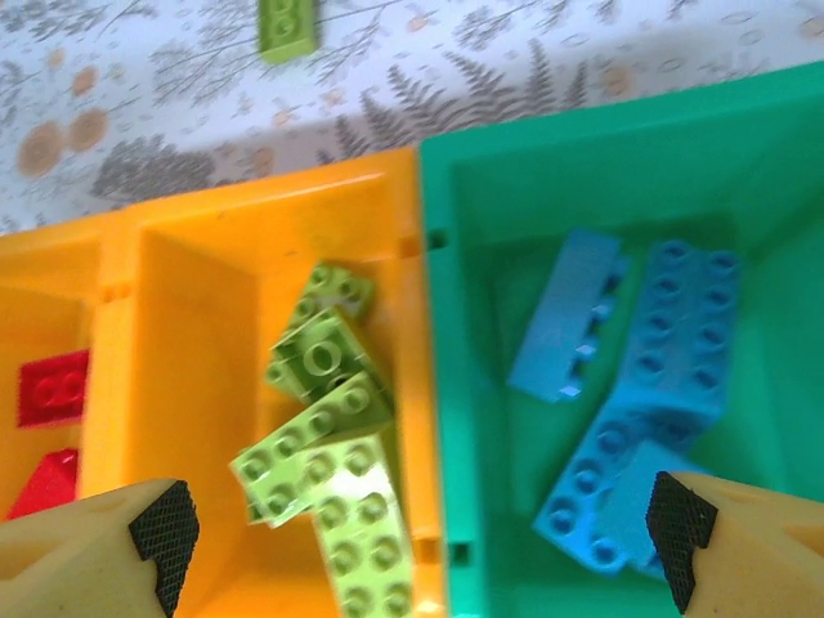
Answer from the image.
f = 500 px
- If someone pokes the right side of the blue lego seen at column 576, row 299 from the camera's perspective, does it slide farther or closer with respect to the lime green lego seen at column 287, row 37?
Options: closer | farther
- closer
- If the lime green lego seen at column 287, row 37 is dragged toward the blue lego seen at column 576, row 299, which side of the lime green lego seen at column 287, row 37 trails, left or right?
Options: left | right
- left
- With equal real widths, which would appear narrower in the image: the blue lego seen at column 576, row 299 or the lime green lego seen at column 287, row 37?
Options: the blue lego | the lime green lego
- the lime green lego
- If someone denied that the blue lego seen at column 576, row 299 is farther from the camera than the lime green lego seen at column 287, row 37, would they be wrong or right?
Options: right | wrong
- right
